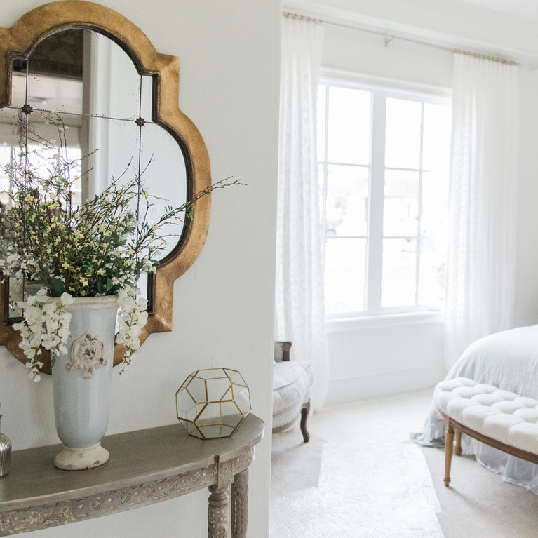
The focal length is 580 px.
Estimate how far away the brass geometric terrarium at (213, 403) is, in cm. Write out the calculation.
Endpoints: (175, 403), (251, 403)
True size ≈ 22.3 cm
Apparent size = 251 - 175 = 76 px
Depth = focal length × true size / apparent size = 580 × 22.3 / 76 = 170.2 cm
